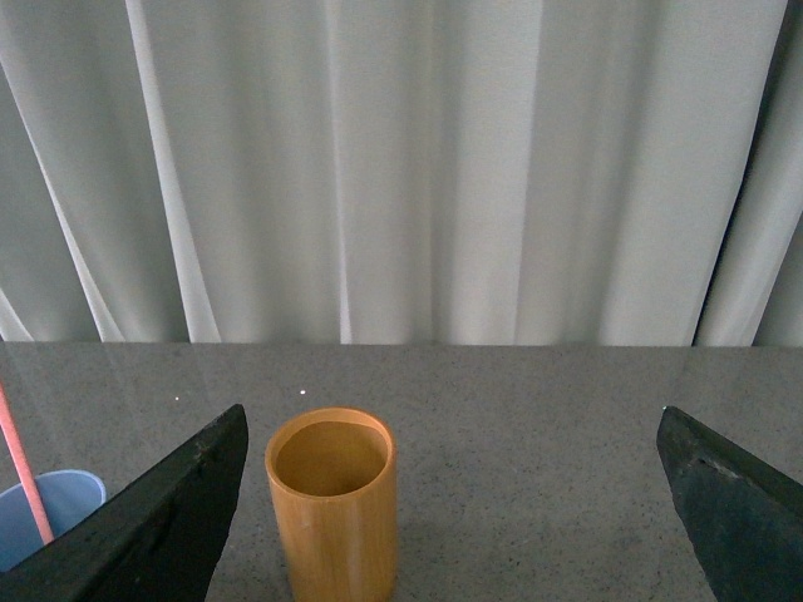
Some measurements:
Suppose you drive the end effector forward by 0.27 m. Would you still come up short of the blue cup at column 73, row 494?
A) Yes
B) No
B
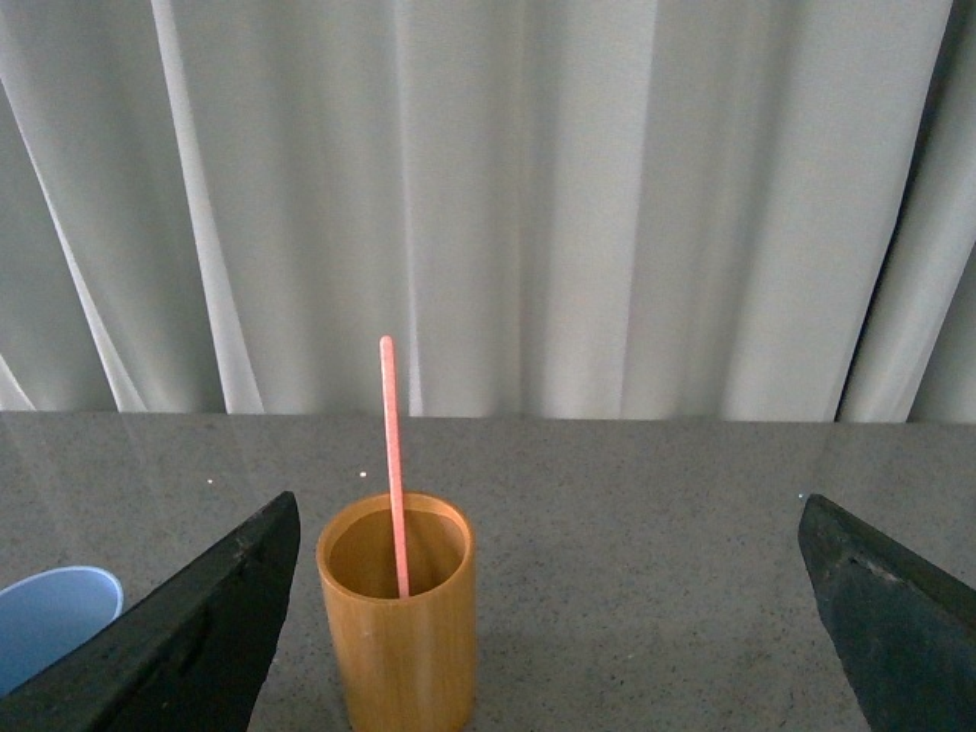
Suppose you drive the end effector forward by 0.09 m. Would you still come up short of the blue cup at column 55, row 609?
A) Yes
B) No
A
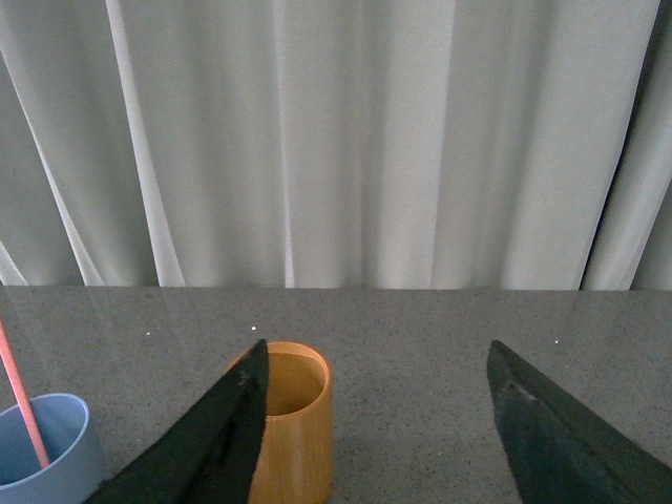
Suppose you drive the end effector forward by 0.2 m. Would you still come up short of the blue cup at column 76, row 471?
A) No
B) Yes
A
